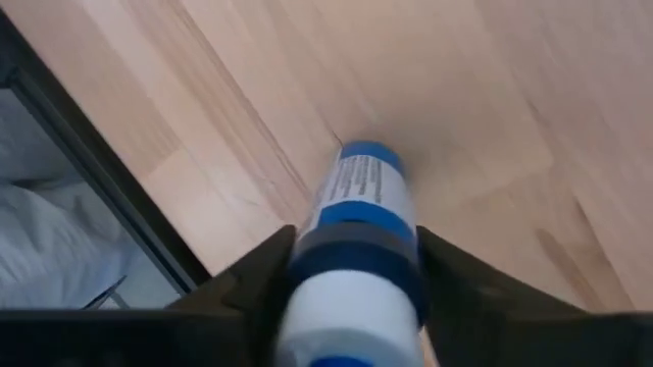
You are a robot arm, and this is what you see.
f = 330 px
Question: Do you think pixel (195, 24) or pixel (285, 258) is closer to the camera?
Answer: Pixel (285, 258).

Question: Pixel (243, 55) or pixel (463, 42), farther from camera?
Answer: Pixel (243, 55).

Question: So how much further back is pixel (621, 279) than pixel (378, 174), then? Give it in cm. Round it.
Answer: 3 cm.

Question: Please report the distance between the lens and pixel (595, 102). Give it in cm. Round it.
Answer: 11 cm.

